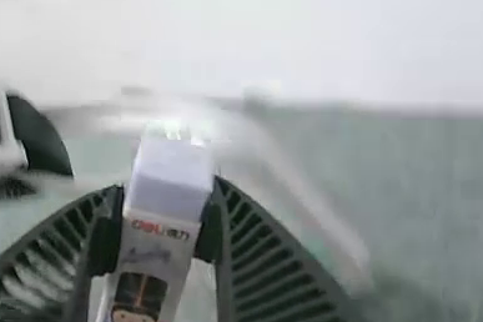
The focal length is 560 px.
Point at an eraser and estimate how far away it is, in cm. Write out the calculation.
Position in the image: (152, 262)
Opposite edges: (118, 254), (188, 274)
Size in pixels = √((188 − 118)² + (274 − 254)²) = 73 px
Physical size ≈ 1.6 cm
Distance = focal length × physical size / size in pixels = 560 × 1.6 / 73 = 12.3 cm
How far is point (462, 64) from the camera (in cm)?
50.7
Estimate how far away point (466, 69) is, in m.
0.506
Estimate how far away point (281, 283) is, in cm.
9.5
